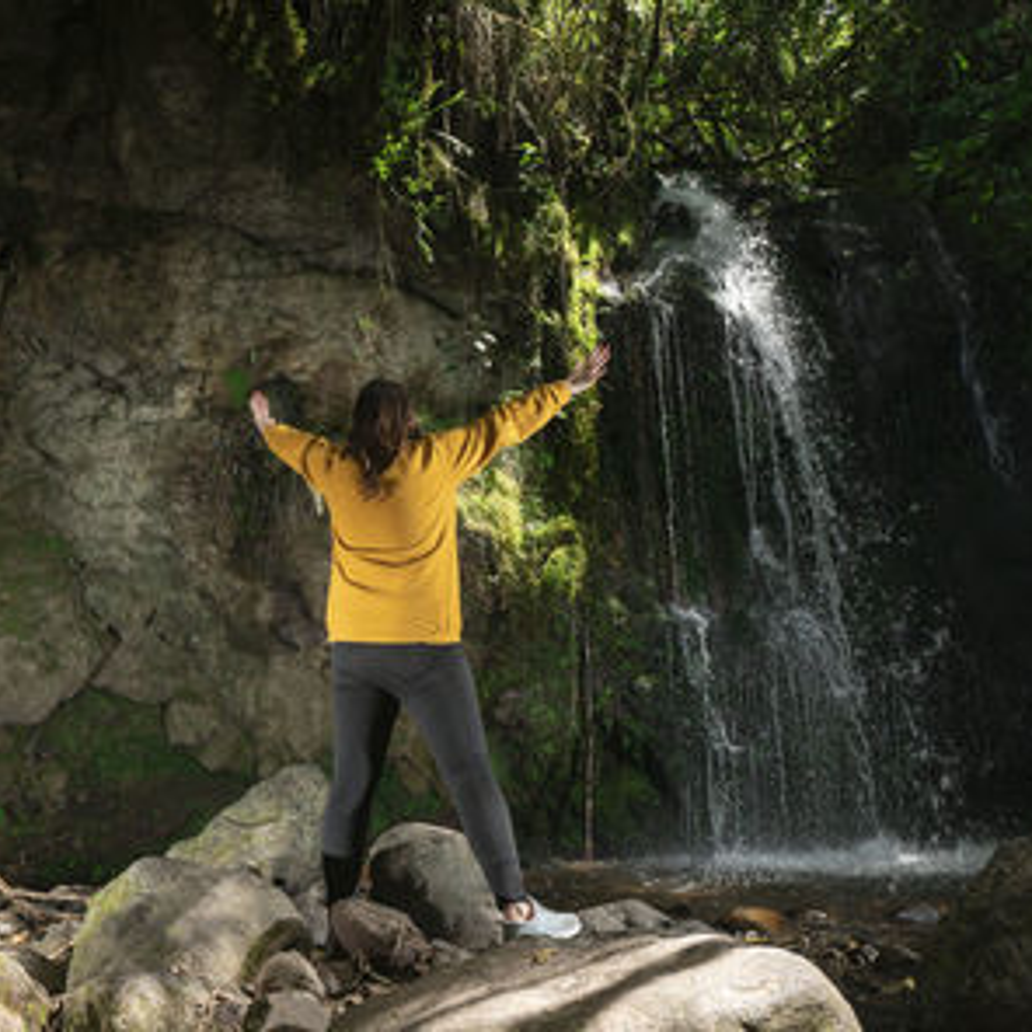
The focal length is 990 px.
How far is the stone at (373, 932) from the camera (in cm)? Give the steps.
Edges: (328, 916), (430, 954)
Physical span: about 37.5 cm
Apparent span = sqrt((430 - 328)^2 + (954 - 916)^2) = 109 px
Distance from the camera = focal length * physical span / apparent span = 990 * 37.5 / 109 = 340.6 cm
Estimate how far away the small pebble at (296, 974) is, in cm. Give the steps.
Edges: (254, 982), (325, 984)
Physical span: about 22.4 cm
Apparent span = sqrt((325 - 254)^2 + (984 - 982)^2) = 71 px
Distance from the camera = focal length * physical span / apparent span = 990 * 22.4 / 71 = 312.3 cm
